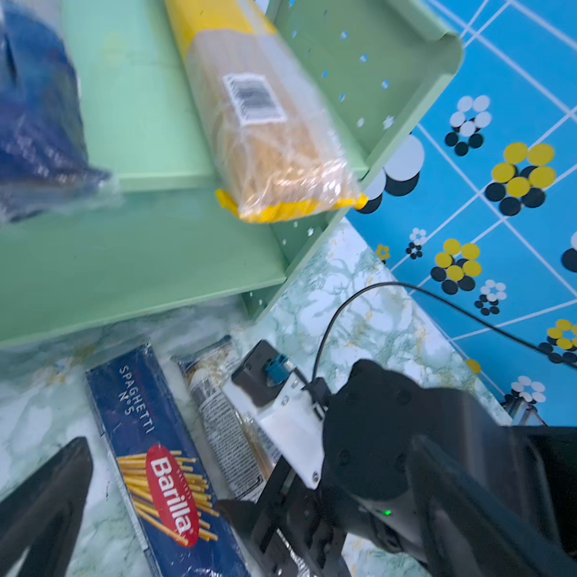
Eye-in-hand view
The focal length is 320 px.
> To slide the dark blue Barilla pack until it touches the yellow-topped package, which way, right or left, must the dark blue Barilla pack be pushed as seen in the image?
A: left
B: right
B
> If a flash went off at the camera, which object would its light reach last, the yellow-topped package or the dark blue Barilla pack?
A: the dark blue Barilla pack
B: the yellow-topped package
A
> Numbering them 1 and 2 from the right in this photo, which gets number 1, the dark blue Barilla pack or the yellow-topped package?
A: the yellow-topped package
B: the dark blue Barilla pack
A
